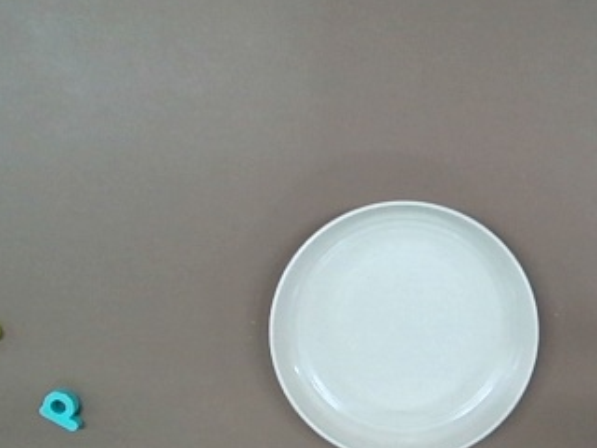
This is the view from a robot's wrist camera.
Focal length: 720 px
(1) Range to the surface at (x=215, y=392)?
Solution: approximately 572 millimetres
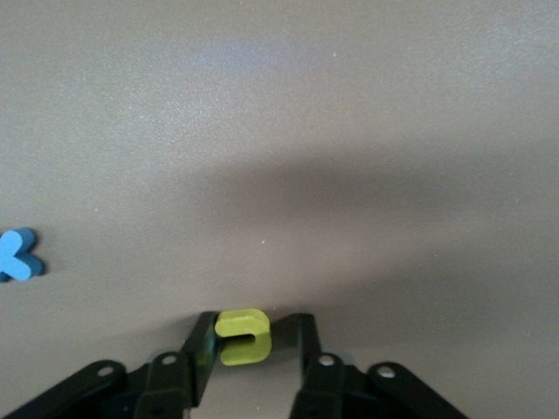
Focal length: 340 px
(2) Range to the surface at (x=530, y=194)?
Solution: approximately 148 millimetres
